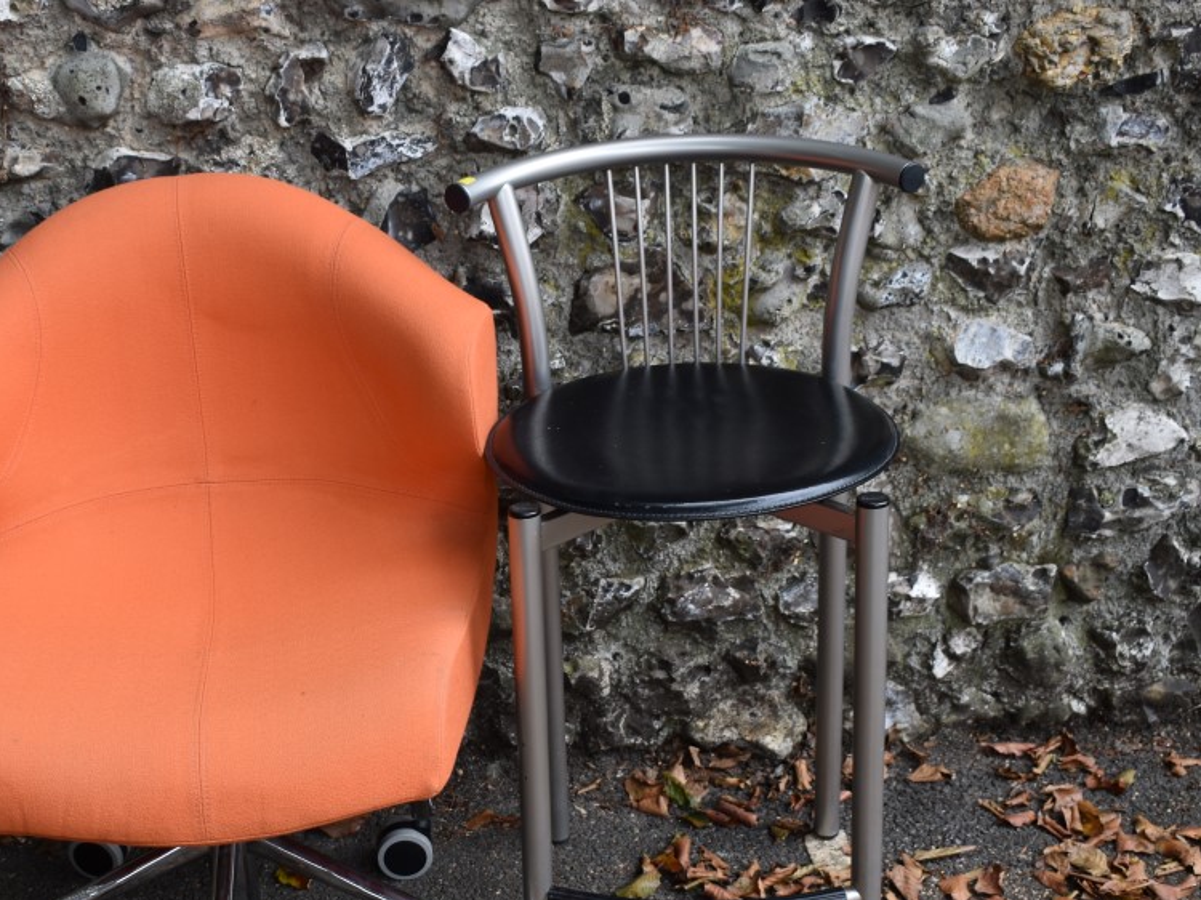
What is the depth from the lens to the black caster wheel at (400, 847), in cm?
245.5
